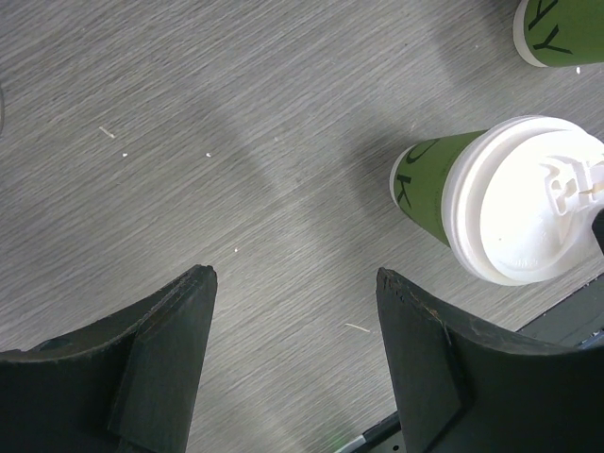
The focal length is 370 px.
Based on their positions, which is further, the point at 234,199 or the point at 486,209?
the point at 234,199

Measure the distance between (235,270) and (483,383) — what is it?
0.779 ft

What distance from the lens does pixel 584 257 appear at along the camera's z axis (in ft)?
0.621

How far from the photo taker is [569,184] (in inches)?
7.15

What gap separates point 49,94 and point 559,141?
0.294 metres

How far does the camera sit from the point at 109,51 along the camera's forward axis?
0.236m

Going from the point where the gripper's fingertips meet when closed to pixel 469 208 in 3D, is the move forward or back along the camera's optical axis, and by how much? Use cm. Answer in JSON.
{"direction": "forward", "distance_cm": 3.2}

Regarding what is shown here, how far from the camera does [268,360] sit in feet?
1.017

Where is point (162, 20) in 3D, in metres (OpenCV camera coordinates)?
(-0.091, -0.135, 0.238)

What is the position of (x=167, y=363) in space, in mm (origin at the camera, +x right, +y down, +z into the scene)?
(-35, 35, 96)

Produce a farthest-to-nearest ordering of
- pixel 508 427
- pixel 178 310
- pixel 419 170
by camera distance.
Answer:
pixel 419 170 → pixel 178 310 → pixel 508 427

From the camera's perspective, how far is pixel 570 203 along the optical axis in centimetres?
18.4

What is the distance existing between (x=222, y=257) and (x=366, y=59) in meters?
0.181

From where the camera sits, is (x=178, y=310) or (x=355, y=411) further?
(x=355, y=411)

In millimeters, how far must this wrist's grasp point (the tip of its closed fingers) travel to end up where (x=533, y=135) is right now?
131

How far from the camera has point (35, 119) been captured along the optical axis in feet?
0.777

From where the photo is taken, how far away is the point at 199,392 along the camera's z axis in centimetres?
30.5

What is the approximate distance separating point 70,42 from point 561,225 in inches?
11.97

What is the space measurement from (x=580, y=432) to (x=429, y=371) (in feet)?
0.145

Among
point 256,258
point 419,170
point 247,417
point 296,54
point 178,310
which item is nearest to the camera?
point 178,310

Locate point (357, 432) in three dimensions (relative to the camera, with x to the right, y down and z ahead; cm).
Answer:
(5.1, 19.2, 34.6)

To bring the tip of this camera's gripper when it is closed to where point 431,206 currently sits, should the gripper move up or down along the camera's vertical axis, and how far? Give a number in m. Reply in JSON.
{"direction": "up", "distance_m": 0.031}

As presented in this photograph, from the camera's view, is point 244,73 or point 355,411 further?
point 355,411

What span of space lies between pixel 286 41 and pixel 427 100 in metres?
0.116

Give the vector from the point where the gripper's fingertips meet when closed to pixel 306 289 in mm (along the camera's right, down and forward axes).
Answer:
(6, 31, 152)

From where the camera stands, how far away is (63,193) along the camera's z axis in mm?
250

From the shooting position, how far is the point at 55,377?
0.171ft
